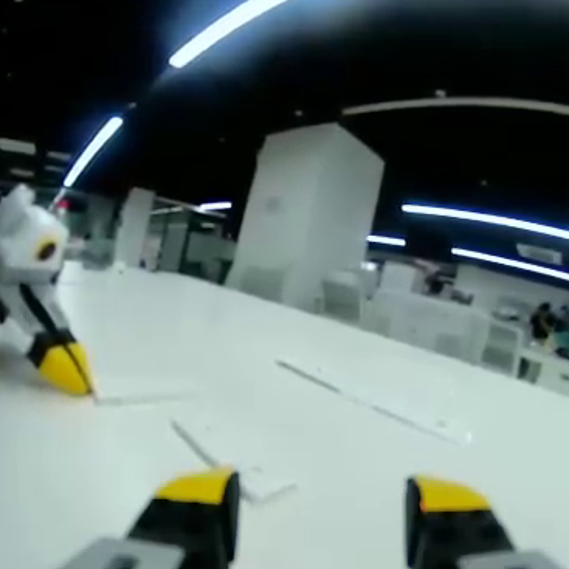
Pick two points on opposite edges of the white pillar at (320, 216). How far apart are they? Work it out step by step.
Physical size ≈ 140.5 cm
Edges: (248, 198), (370, 229)
Size in pixels = √((370 - 248)² + (229 - 198)²) = 126 px
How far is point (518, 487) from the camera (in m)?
0.212
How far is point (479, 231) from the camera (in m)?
4.121
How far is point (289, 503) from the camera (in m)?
0.171
